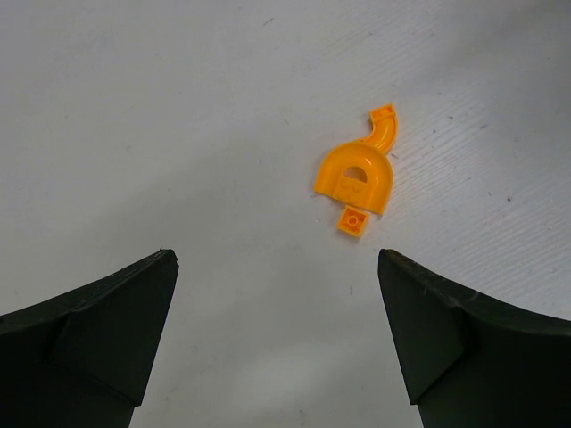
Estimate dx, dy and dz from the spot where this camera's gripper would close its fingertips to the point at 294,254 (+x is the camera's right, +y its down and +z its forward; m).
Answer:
(0.010, 0.007, 0.079)

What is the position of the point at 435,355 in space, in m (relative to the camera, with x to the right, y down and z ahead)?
(0.040, 0.037, 0.093)

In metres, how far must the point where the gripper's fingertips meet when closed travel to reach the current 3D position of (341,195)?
0.08

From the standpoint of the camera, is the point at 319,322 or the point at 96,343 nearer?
the point at 96,343

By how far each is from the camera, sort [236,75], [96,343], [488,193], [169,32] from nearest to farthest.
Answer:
[96,343] → [488,193] → [236,75] → [169,32]

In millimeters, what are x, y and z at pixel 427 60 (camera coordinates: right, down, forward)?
(92, -104, 228)

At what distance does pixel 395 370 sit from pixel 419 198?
0.339 feet

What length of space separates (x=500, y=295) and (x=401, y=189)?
82 mm

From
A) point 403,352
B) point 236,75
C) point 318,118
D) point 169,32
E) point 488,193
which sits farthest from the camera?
point 169,32

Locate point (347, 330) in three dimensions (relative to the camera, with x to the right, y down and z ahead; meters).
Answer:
(0.036, 0.068, 0.212)

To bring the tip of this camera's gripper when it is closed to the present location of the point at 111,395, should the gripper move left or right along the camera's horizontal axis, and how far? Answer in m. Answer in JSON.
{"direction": "left", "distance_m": 0.044}

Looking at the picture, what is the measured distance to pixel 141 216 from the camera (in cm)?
26.2

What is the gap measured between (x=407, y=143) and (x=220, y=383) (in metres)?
0.20

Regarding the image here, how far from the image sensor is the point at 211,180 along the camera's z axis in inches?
9.94

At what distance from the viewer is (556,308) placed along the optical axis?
0.19m

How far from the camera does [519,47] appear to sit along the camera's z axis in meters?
0.21

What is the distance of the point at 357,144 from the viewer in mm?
214

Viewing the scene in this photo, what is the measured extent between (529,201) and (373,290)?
0.339 ft

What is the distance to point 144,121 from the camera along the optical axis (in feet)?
0.91

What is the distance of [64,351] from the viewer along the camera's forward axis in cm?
7.9

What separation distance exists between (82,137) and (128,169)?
58 mm

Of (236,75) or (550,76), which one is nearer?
(550,76)

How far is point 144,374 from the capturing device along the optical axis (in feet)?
0.39

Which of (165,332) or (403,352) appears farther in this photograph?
(165,332)

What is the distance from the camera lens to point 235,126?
0.836 ft

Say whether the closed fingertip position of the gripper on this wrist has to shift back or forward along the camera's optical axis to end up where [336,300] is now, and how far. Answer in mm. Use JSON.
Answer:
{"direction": "forward", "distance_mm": 67}
